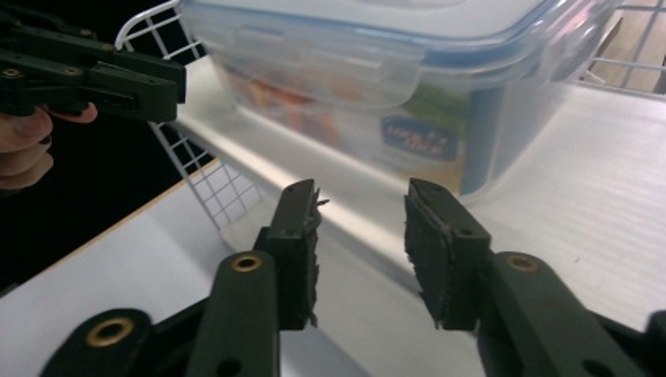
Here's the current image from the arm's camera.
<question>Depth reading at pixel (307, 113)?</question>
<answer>0.162 m</answer>
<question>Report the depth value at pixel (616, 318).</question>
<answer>0.080 m</answer>
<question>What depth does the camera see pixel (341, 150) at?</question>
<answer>0.163 m</answer>
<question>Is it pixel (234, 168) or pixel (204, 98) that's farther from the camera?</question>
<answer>Pixel (204, 98)</answer>
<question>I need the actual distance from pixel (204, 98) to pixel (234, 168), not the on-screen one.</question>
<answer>0.084 m</answer>
